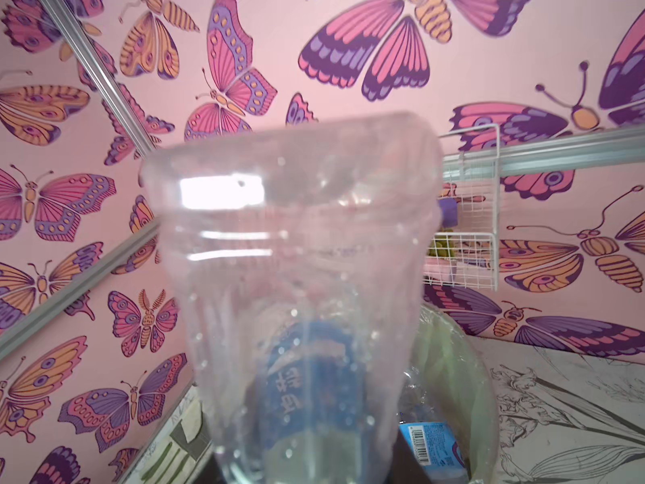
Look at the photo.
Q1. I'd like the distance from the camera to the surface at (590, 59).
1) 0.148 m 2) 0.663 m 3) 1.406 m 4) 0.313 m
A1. 4) 0.313 m

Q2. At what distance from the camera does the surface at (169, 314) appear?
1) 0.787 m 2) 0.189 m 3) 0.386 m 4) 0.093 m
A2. 1) 0.787 m

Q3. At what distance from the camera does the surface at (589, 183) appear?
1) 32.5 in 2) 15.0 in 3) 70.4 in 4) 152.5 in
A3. 2) 15.0 in

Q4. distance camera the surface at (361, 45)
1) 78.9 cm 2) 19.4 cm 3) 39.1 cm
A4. 3) 39.1 cm

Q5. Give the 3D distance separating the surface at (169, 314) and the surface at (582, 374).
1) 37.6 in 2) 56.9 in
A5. 1) 37.6 in

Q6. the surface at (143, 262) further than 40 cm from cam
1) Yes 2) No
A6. 1) Yes

